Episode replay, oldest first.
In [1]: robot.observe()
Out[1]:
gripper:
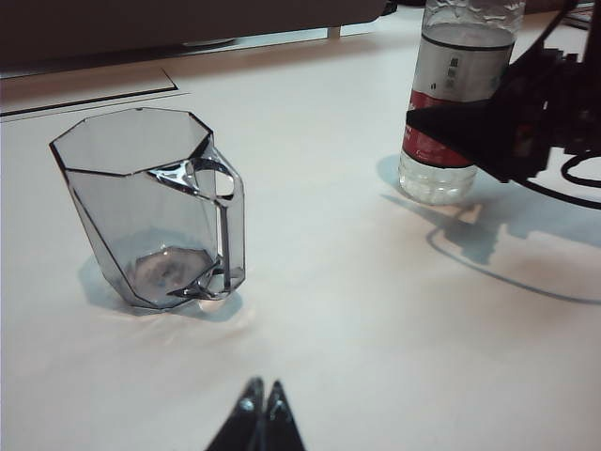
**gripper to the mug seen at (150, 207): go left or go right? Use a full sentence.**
With respect to the fingers, the mug seen at (150, 207) is located on the left.

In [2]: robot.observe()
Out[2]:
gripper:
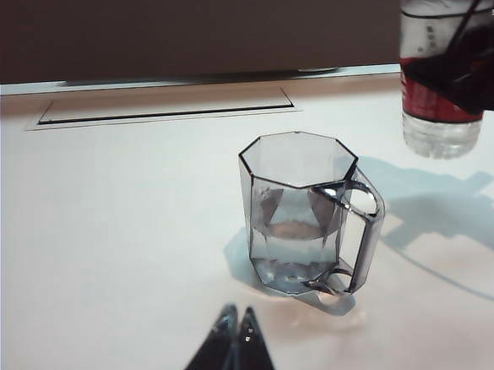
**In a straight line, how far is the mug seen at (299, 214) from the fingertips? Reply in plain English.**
Distance from the fingertips to the mug seen at (299, 214): 16.1 cm.

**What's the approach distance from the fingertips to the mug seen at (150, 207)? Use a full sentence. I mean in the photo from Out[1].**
The mug seen at (150, 207) lies ahead of the gripper tips, along the gripper axis, by 13.4 cm.

